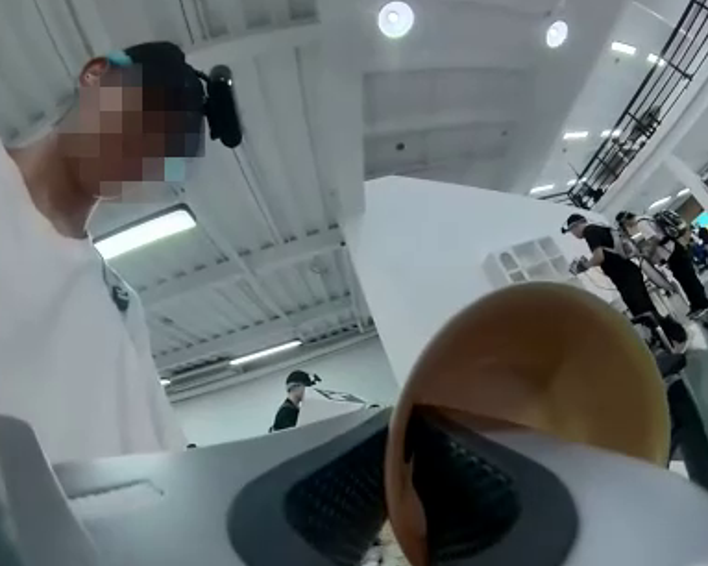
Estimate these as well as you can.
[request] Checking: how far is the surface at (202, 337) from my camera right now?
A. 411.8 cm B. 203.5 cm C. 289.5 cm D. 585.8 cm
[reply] A
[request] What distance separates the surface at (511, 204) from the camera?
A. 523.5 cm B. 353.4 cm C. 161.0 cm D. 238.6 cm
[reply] B
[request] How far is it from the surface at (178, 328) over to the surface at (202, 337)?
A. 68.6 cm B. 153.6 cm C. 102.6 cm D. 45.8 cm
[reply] D
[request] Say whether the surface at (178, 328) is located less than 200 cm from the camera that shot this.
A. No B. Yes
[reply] A
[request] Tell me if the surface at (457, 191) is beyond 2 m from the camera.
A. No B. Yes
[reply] B
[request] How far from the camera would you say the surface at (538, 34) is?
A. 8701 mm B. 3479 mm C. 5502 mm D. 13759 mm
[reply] B
